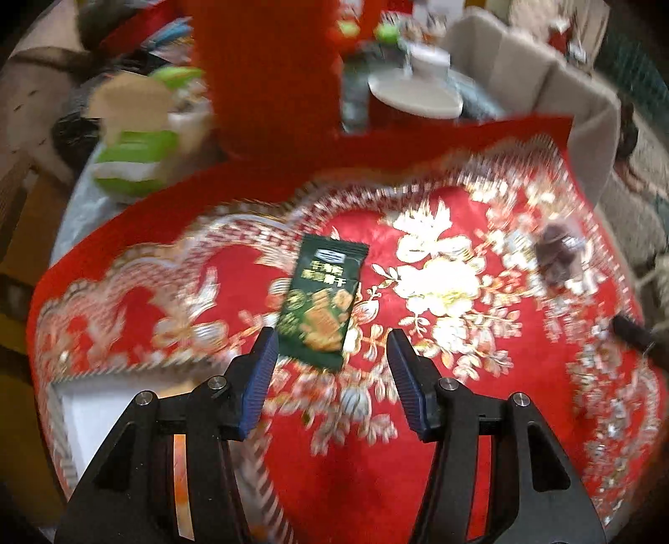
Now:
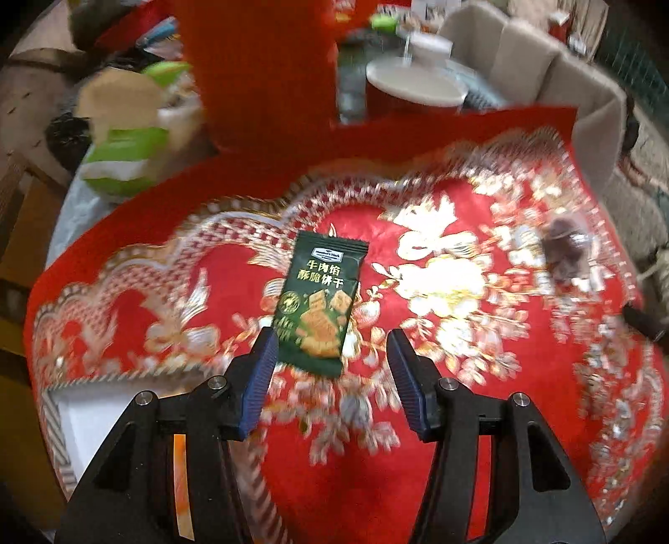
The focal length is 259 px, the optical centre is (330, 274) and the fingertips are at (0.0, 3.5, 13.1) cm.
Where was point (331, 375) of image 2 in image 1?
[333, 369]
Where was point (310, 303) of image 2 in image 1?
[314, 301]
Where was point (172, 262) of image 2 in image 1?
[181, 261]
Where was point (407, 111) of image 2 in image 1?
[407, 123]
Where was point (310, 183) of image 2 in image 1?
[315, 188]
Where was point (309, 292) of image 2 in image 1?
[313, 291]
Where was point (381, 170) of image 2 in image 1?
[382, 178]
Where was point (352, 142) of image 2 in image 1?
[355, 151]
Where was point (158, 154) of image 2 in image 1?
[169, 157]
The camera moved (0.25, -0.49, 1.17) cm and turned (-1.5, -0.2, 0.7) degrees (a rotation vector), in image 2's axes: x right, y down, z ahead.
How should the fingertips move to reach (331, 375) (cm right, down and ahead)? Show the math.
In image 1: (333, 369)
Lens distortion: small
Without the rotation = (333, 369) rotated by (1.5, 0.2, -0.7) degrees = (335, 361)
Parallax in y = 361 - 375 = -14 px
Pixels from centre = 361 - 274 = 87 px
Depth = (focal length × move down - pixels from centre × move ahead) / parallax = (259 × (-0.49) - 87 × 1.17) / (-14) = (-126.91 - 101.79) / (-14) = -228.7 / (-14) = 16.3 cm
Right of the camera ≈ 0.1 cm
Down from the camera ≈ 6.8 cm
From the fingertips = (right, down, depth) - fingertips = (0.1, 6.8, 16.3) - (0.0, 3.5, 13.1) = (0.1, 3.3, 3.2) cm
Between the fingers? no
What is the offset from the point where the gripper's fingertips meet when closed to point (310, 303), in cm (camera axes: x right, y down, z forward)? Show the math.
In image 1: (314, 301)
Lens distortion: small
Without the rotation = (314, 301) rotated by (1.5, 0.2, -0.7) degrees = (315, 294)
Parallax in y = 294 - 303 = -9 px, too small to triangulate
Depth by eye ≈ 16.5 cm
Right of the camera = (x - centre x) × depth / focal length = (310 - 330) × 16.5 / 259 = -1.3 cm
Down from the camera = (y - centre y) × depth / focal length = (303 - 274) × 16.5 / 259 = 1.8 cm
From the fingertips = (right, down, depth) - fingertips = (-1.3, 1.8, 16.5) - (0.0, 3.5, 13.1) = (-1.3, -1.7, 3.4) cm
Between the fingers? no
